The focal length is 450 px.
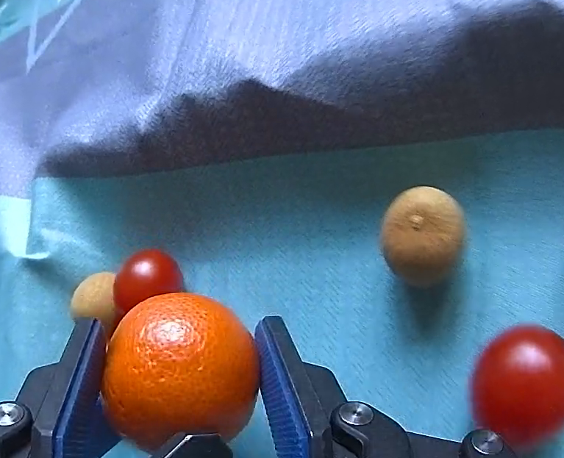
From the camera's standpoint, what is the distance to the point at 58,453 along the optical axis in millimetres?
66

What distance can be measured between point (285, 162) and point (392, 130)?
1.51 inches

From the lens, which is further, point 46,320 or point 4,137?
point 4,137

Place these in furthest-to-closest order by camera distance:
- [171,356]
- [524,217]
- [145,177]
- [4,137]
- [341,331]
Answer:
[4,137]
[145,177]
[341,331]
[524,217]
[171,356]

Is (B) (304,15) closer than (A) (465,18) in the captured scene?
No

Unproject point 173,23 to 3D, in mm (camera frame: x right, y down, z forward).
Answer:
(-47, -97, 193)

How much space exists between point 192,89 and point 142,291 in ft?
0.242

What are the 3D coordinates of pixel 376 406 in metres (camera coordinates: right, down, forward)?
(0.031, 0.054, 0.131)

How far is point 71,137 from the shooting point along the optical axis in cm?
18.3

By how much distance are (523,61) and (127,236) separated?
0.522 feet

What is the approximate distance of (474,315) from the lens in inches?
4.92

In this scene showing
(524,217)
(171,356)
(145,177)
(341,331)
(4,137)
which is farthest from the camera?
(4,137)

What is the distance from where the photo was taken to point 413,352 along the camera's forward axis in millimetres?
131

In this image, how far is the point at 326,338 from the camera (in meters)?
0.144

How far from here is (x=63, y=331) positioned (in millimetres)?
174

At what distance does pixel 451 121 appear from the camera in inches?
5.01

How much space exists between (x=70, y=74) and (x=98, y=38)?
0.029m

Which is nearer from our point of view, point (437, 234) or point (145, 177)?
point (437, 234)

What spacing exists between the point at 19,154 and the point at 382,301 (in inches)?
8.75

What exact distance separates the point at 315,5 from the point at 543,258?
0.120 meters

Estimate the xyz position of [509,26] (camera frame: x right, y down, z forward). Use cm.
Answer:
(6.7, -5.5, 10.8)

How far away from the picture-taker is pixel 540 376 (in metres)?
0.091

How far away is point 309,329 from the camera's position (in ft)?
0.483
